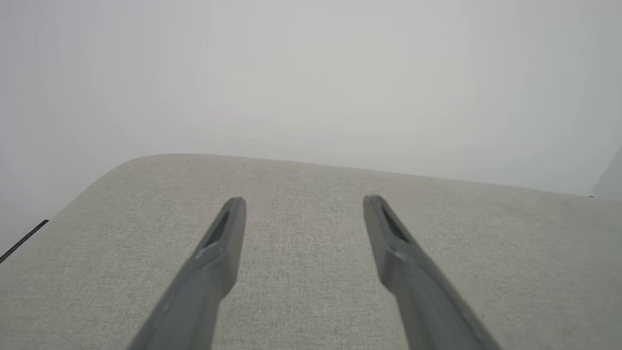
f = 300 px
If you measured from the camera, would pixel (402, 109) or pixel (289, 327) be closer?
Answer:
pixel (289, 327)
Is pixel (205, 196) less than 60 centimeters out from the lens? (yes/no)
Answer:
yes
For this image, determine the depth of pixel (598, 96). In centimeters, please.
Answer:
58.9 centimeters
At what distance from the camera does pixel (144, 63) appear (centimeters)?
Answer:
52.4 centimeters
